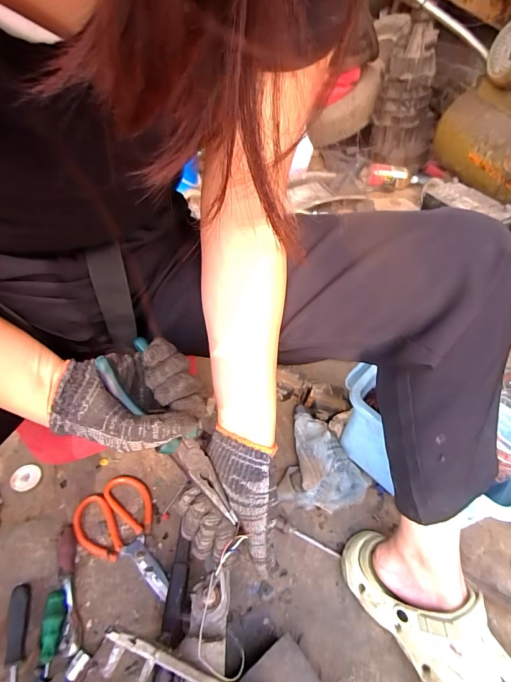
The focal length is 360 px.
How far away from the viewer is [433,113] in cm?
152.1

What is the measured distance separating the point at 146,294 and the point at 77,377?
0.119 m

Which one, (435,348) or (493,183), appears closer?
(435,348)

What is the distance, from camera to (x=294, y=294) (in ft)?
1.181

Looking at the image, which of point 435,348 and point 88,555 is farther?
point 88,555

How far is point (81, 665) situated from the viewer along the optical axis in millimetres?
417

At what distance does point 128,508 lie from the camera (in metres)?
0.551

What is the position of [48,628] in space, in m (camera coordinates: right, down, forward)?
(-0.245, 0.339, 0.429)

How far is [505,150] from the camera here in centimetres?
117.0

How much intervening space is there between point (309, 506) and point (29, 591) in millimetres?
399

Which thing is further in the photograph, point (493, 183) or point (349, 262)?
point (493, 183)

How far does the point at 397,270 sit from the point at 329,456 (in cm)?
38.9

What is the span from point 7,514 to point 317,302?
1.740ft

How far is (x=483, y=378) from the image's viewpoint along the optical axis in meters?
0.368

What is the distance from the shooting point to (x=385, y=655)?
473mm

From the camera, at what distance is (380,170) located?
62.56 inches

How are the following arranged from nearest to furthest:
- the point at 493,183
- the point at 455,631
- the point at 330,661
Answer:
the point at 455,631 < the point at 330,661 < the point at 493,183

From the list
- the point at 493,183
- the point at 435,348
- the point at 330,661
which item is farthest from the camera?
the point at 493,183

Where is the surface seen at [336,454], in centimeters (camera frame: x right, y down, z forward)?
(13.8, 19.4, 62.1)

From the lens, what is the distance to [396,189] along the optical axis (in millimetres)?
1585

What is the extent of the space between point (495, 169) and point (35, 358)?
1.438m

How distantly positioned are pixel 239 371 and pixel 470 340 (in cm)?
22.3

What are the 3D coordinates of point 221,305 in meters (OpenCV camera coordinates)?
(-0.032, -0.033, 0.343)
